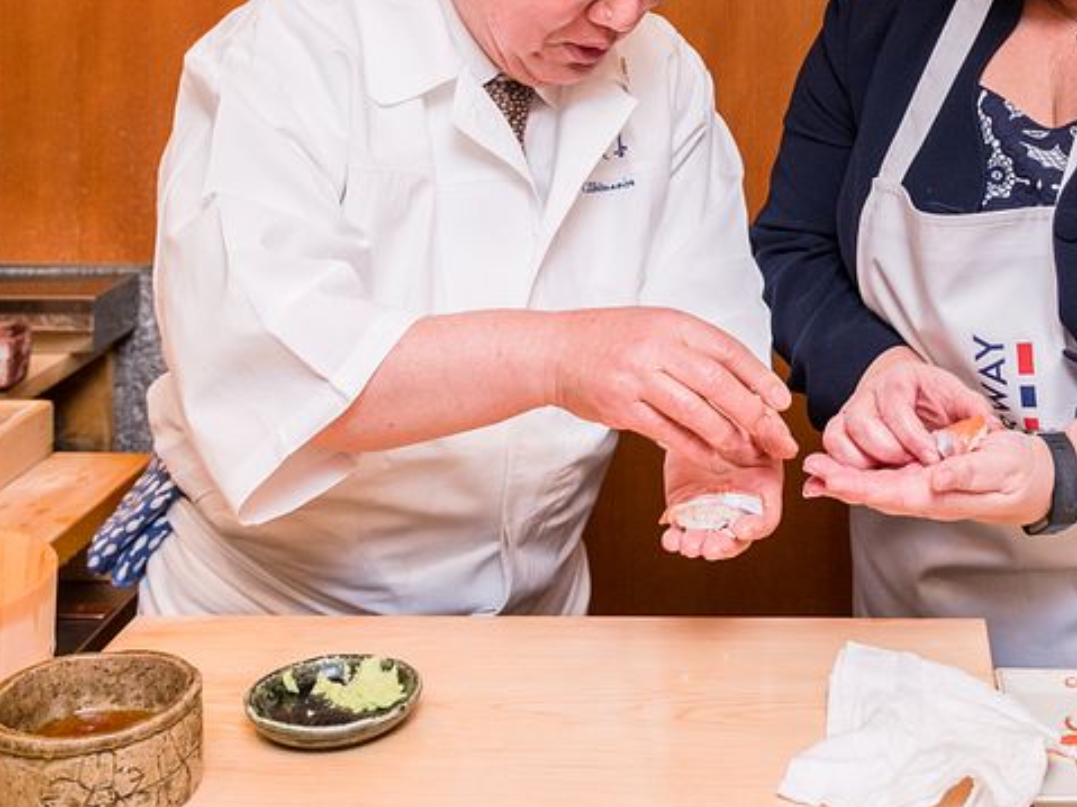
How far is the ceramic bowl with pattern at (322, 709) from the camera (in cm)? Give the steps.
Edges: (245, 717), (422, 688)
Real size ≈ 14.2 cm
Apparent size = √((422 - 245)² + (717 - 688)²) = 179 px
Focal length ≈ 1870 px
Distance = focal length · real size / apparent size = 1870 · 14.2 / 179 = 148.3 cm
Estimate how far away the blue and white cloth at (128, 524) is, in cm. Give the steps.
Edges: (163, 464), (98, 580)
Real size ≈ 13.7 cm
Apparent size = √((163 - 98)² + (580 - 464)²) = 133 px
Distance = focal length · real size / apparent size = 1870 · 13.7 / 133 = 192.6 cm
